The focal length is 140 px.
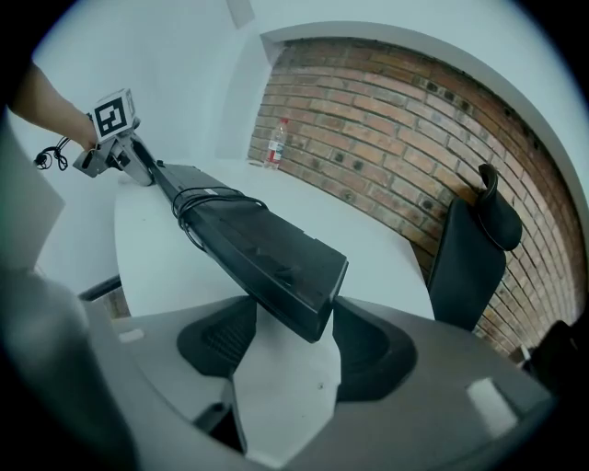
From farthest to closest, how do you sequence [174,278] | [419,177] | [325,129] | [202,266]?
1. [325,129]
2. [419,177]
3. [202,266]
4. [174,278]

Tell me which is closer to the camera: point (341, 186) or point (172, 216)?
point (172, 216)

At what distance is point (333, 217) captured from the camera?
0.354 meters

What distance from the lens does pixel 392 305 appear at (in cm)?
15.8

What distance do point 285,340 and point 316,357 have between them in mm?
29

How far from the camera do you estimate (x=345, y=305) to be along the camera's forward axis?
7.3 centimetres

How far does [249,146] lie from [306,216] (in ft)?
2.156

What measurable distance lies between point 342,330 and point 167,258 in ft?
0.552

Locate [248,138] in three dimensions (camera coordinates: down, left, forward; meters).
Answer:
(-0.518, 0.251, 0.671)

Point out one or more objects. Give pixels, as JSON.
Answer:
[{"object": "keyboard", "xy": [259, 249]}]

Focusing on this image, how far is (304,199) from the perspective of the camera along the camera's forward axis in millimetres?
397

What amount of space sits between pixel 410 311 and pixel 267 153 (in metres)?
0.668

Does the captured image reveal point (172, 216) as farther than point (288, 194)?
No

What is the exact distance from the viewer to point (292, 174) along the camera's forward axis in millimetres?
615

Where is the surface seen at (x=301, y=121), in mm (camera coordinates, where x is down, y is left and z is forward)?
(-475, -31, 512)

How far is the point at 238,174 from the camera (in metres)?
0.409

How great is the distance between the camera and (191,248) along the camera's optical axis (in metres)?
0.135

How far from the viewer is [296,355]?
0.087m
